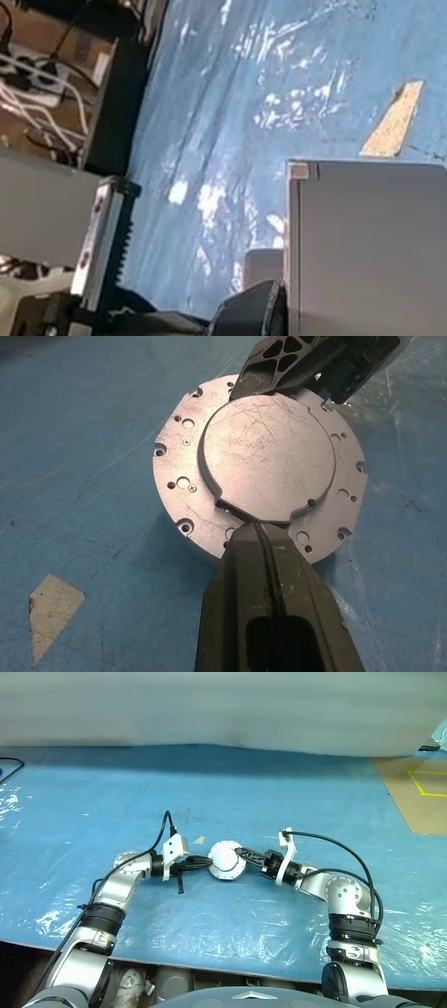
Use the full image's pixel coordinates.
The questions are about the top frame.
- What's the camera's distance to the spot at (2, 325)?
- That's 0.203 meters.
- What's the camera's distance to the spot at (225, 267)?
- That's 0.328 meters.
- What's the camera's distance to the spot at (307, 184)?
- That's 0.104 meters.
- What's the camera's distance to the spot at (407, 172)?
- That's 0.106 meters.
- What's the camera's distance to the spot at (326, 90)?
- That's 0.273 meters.
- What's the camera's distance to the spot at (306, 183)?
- That's 0.104 meters.
